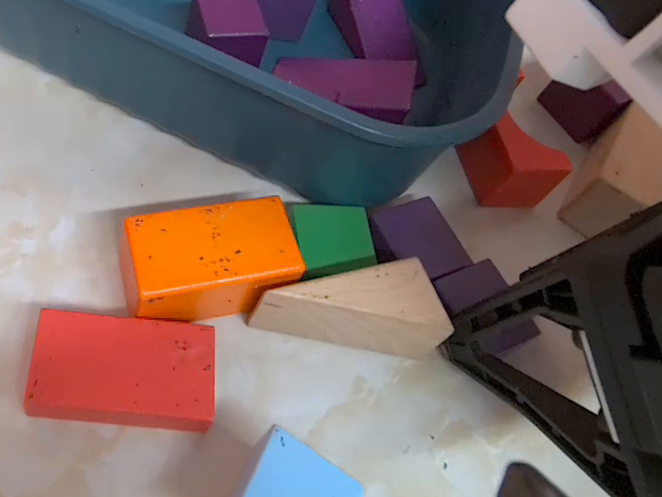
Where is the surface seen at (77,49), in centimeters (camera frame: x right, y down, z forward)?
(-10.1, -7.4, 22.6)

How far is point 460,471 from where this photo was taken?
24.0 centimetres

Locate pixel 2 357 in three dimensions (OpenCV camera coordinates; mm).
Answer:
(-111, 35, 197)

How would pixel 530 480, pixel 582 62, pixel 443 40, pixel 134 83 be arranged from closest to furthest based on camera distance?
1. pixel 530 480
2. pixel 582 62
3. pixel 134 83
4. pixel 443 40

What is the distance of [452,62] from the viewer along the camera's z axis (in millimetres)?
313

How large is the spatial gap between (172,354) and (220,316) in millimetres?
28

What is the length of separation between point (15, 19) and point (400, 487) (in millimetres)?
214

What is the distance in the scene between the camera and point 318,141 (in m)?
0.227

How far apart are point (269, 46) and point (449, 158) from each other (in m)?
0.098

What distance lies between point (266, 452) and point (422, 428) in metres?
0.072

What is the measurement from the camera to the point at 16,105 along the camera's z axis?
241 mm

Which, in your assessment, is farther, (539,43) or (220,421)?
(220,421)

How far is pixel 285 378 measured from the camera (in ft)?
0.759

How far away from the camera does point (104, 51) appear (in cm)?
22.1

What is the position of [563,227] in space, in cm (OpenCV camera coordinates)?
(9.6, -1.2, 30.9)

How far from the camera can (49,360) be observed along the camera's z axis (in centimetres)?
18.8

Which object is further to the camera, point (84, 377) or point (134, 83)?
point (134, 83)

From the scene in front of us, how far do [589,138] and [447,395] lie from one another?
0.158 metres

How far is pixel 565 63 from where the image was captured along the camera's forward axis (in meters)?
0.160

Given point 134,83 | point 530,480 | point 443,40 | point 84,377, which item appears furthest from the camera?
point 443,40

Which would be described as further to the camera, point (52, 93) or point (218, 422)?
point (52, 93)

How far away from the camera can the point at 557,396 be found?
0.740 feet

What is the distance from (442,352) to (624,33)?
129 millimetres
